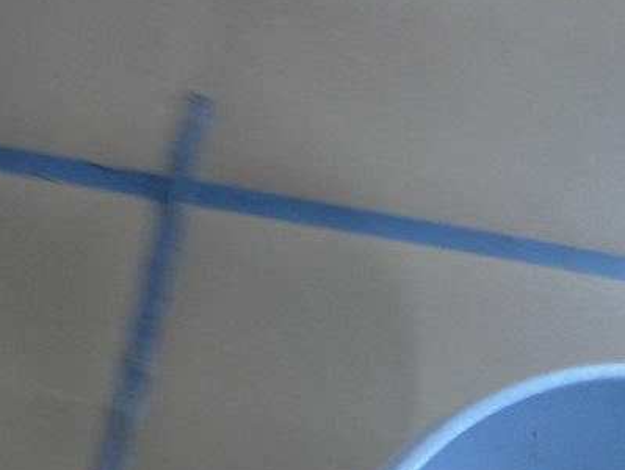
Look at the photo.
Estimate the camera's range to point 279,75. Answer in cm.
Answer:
28.6 centimetres, roughly.
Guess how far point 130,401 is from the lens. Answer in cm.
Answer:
About 25.8 centimetres from the camera.
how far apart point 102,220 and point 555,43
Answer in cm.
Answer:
Roughly 19.7 centimetres.
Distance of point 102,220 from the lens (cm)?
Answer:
That's 26.4 centimetres.
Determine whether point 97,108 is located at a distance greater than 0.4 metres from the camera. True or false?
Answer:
false
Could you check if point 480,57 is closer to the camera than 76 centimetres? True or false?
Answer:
true
